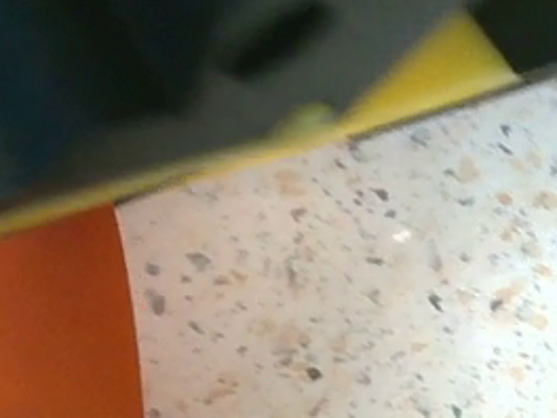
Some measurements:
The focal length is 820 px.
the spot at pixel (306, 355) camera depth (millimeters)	133
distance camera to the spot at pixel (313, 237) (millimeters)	136
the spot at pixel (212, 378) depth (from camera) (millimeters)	132
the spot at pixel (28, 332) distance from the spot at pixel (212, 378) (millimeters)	31
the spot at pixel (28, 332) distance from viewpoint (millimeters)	131
